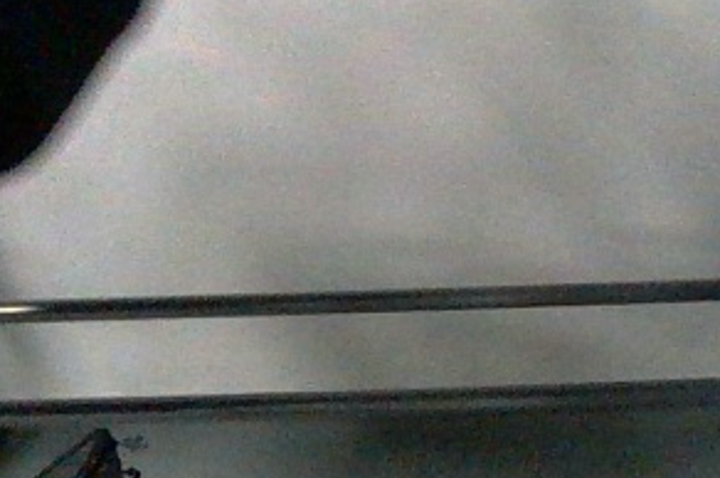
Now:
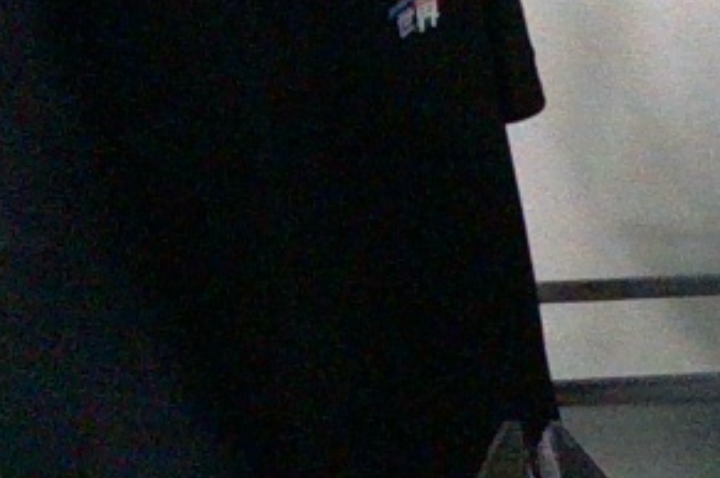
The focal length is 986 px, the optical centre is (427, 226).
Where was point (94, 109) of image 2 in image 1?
moved
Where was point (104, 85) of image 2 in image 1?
moved
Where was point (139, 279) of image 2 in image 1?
moved
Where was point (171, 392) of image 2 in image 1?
moved
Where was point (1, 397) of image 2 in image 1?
moved
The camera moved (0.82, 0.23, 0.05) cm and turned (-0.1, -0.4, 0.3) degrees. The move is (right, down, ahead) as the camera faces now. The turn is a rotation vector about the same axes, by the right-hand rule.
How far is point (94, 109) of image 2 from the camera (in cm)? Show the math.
Match in image 1: it moved, so can't triangulate
Depth by eye ≈ 32.1 cm
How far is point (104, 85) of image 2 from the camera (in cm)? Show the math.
Match in image 1: it moved, so can't triangulate
Depth by eye ≈ 32.5 cm
